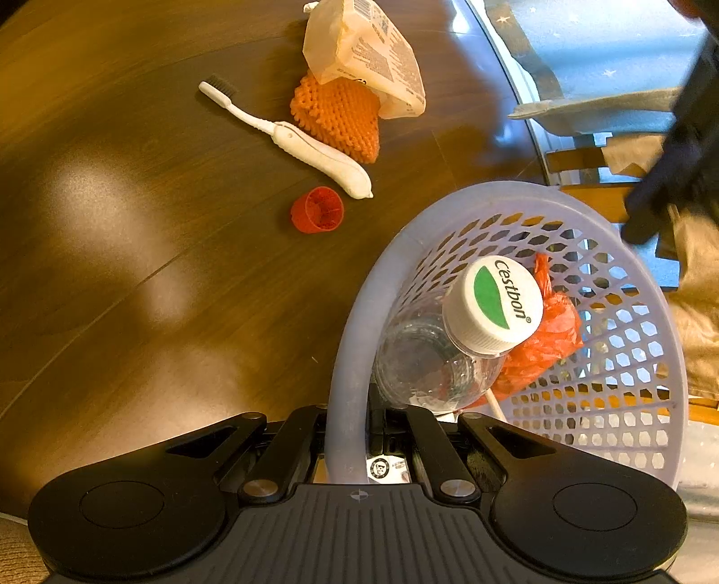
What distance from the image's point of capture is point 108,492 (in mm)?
45

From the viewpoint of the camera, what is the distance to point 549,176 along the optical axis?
647 mm

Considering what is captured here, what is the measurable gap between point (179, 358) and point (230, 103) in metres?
0.212

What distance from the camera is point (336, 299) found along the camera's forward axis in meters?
0.314

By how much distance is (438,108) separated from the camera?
1.333 feet

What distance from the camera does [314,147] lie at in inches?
10.52

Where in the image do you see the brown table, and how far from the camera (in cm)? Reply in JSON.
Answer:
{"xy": [134, 269], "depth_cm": 19.9}

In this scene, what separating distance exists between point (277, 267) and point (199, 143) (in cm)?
12.6

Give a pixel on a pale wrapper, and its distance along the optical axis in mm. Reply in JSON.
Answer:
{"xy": [364, 49], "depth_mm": 222}

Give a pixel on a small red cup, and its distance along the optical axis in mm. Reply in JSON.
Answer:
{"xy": [317, 210], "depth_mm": 285}

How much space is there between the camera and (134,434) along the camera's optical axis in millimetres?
198

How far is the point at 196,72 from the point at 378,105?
177mm

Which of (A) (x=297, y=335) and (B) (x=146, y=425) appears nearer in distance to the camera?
(B) (x=146, y=425)

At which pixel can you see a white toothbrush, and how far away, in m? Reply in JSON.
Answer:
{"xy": [305, 148], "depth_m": 0.265}

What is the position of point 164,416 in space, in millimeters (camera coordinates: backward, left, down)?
(-214, 149, 79)

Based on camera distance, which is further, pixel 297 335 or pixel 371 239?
pixel 371 239

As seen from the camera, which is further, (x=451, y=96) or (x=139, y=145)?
(x=451, y=96)

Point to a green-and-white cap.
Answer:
[494, 301]

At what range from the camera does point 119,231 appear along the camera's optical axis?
0.619ft

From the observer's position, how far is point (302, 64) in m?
0.267

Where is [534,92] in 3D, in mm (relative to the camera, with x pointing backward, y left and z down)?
(-542, -378, -480)
